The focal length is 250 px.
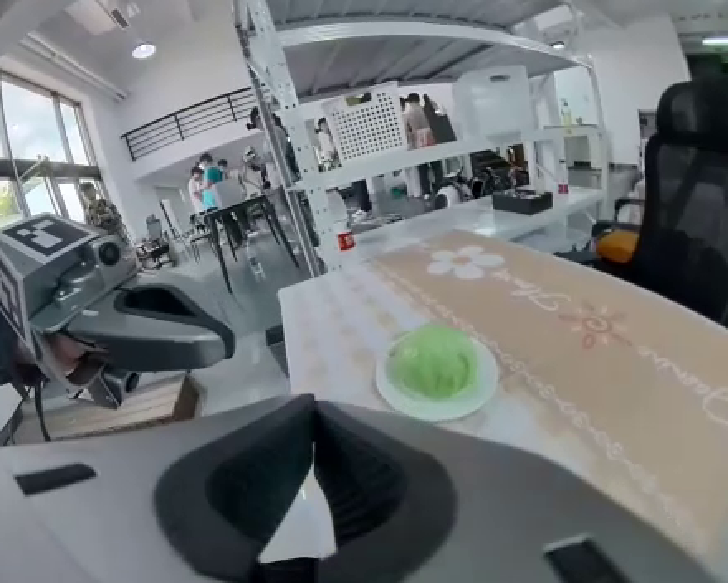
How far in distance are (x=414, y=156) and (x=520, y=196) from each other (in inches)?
30.55

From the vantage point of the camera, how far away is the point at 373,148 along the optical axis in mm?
719

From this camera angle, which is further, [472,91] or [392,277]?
[472,91]

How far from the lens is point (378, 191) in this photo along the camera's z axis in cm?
425.6

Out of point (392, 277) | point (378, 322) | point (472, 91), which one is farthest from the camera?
point (472, 91)

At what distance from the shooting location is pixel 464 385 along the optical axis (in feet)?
0.913

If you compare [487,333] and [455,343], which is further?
[487,333]

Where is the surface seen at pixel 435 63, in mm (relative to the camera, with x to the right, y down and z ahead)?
(413, -1120, 981)

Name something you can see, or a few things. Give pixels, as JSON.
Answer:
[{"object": "white metal rack", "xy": [270, 85]}, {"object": "black office chair", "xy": [725, 194]}]

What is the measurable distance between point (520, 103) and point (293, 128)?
83.0cm

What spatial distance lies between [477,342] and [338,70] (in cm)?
110.7

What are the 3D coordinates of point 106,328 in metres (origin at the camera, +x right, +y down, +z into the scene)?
(-0.141, 0.024, 0.095)

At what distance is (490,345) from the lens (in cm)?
34.9

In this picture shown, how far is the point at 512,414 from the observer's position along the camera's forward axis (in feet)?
0.828

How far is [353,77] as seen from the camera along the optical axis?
945 mm

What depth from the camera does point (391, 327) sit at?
1.430 ft

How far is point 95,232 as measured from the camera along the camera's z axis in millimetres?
120

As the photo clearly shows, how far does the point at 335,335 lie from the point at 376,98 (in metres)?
0.687
